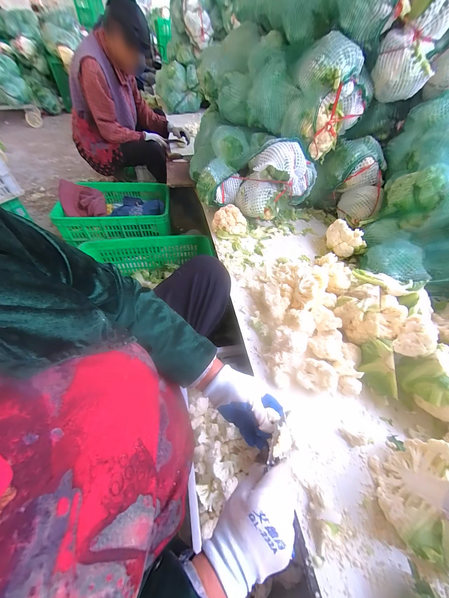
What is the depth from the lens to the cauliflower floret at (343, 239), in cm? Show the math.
Edges: (329, 226), (362, 251)
Actual span parallel to the image plane ≈ 15.0 cm
Apparent span = √((362 − 329)² + (251 − 226)²) = 41 px
Focal length ≈ 210 px
Depth = focal length × actual span ÷ apparent span = 210 × 15.0 ÷ 41 = 76.8 cm
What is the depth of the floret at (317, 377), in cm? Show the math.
Edges: (296, 374), (338, 375)
Actual span parallel to the image plane ≈ 9.6 cm
Apparent span = √((338 − 296)² + (375 − 374)²) = 42 px
Depth = focal length × actual span ÷ apparent span = 210 × 9.6 ÷ 42 = 48.0 cm
